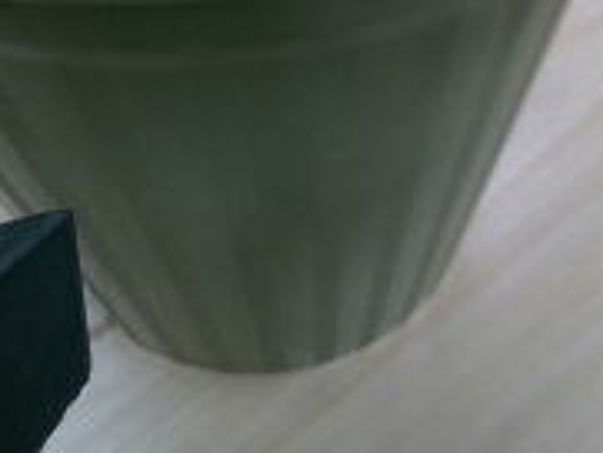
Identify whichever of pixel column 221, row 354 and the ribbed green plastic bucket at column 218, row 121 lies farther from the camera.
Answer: pixel column 221, row 354
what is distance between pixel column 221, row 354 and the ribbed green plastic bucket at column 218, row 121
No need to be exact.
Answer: 13 cm
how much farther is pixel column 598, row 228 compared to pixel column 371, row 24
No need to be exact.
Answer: 17 cm
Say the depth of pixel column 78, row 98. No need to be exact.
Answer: 12 cm
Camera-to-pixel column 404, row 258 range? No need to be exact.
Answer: 20 cm
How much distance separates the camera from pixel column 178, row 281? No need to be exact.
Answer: 19 cm
